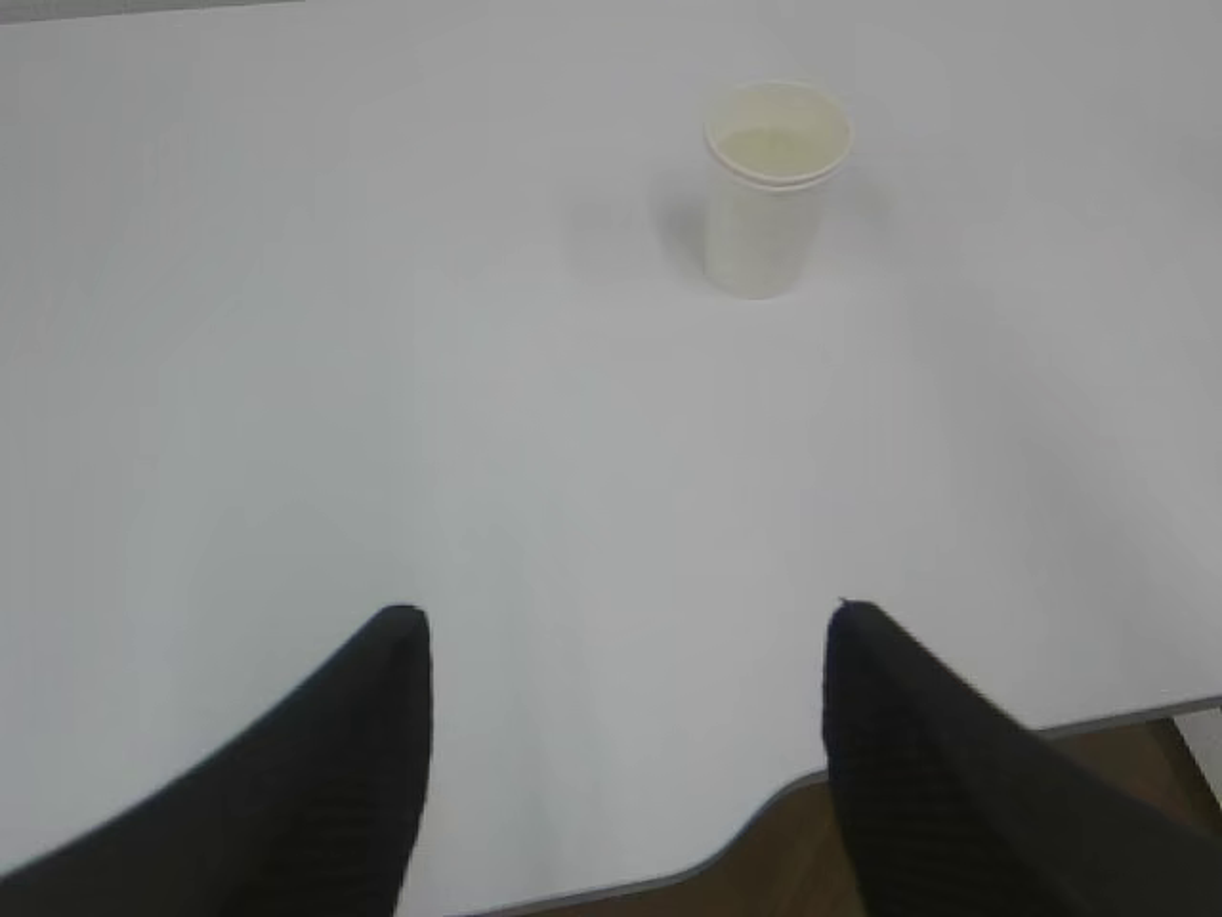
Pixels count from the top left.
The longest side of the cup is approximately 10.2 cm.
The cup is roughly 5.6 cm across.
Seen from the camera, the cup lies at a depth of 46.2 cm.
